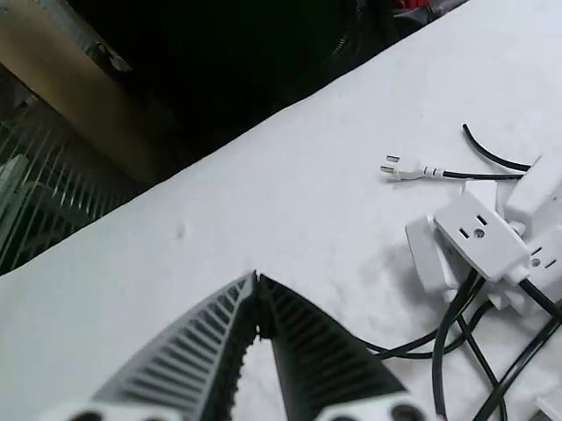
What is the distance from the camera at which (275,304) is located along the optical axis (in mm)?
115

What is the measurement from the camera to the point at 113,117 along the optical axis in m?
1.024

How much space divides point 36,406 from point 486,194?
1.416ft

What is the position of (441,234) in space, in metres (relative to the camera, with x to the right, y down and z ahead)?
(0.103, 0.015, 0.256)

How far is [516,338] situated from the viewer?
222mm

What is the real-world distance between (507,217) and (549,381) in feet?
0.319

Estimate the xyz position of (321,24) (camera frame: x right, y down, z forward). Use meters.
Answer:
(0.055, -0.256, 0.544)

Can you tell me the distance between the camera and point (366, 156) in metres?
0.374

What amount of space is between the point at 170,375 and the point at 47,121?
97.3cm

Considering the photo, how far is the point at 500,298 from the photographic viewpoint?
0.762ft

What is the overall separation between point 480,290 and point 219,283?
0.212m

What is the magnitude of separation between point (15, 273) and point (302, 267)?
1.542 feet

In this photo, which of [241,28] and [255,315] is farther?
[241,28]

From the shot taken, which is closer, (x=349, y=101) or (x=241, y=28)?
(x=349, y=101)

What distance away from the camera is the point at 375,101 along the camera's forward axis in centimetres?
42.2

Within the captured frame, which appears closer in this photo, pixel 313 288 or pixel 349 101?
pixel 313 288

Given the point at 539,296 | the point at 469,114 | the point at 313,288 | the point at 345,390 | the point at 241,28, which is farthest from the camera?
the point at 241,28

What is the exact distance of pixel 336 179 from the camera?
0.373 meters

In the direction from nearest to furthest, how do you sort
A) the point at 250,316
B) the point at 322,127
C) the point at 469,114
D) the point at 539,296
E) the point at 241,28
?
1. the point at 250,316
2. the point at 539,296
3. the point at 469,114
4. the point at 322,127
5. the point at 241,28

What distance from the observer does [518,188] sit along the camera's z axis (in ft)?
0.820

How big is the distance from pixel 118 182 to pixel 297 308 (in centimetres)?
101.1

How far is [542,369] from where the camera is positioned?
20.8cm

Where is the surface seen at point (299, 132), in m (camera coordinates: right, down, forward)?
(0.021, -0.091, 0.452)
